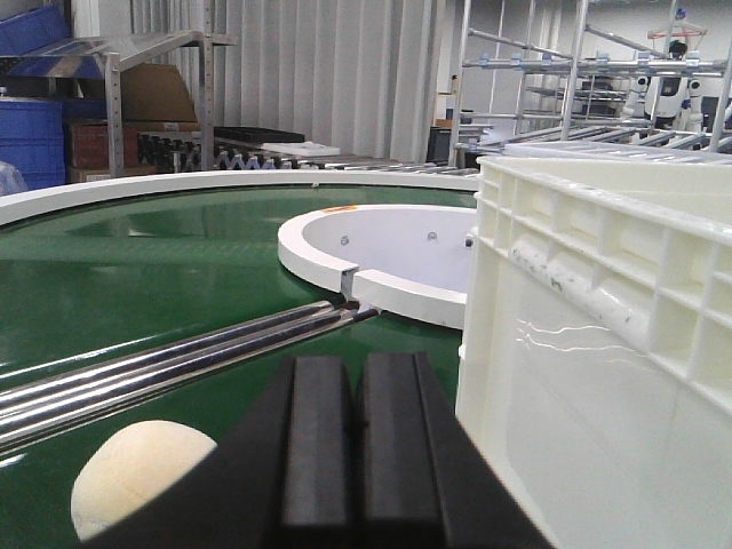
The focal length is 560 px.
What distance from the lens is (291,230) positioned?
0.931m

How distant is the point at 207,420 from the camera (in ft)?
1.513

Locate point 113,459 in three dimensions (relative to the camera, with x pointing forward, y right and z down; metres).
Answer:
(0.303, -0.126, 0.111)

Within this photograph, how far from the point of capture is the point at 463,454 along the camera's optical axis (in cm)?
8.4

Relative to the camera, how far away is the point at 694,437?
0.198m

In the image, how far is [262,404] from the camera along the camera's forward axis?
0.097 metres

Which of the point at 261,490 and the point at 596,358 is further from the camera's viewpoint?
the point at 596,358

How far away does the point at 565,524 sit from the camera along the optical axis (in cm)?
30.1

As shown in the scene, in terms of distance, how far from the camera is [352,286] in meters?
0.709

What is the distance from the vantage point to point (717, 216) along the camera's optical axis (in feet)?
1.318

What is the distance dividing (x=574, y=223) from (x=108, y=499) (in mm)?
271

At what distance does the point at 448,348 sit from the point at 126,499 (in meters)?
0.389

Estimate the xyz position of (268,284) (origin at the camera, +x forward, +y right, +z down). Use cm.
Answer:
(77.7, -11.5, 4.7)

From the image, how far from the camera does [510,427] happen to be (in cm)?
34.7

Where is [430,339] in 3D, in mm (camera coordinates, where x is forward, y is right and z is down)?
(631, 88, 99)

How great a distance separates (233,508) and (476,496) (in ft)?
0.102

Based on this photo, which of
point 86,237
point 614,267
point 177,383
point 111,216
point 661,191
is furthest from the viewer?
point 111,216

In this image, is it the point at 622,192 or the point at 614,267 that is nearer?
the point at 614,267

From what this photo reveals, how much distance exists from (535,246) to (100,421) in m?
0.359

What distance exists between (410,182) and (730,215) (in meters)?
1.335

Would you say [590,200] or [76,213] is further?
[76,213]

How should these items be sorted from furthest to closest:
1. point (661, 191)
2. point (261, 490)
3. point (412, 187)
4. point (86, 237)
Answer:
point (412, 187), point (86, 237), point (661, 191), point (261, 490)
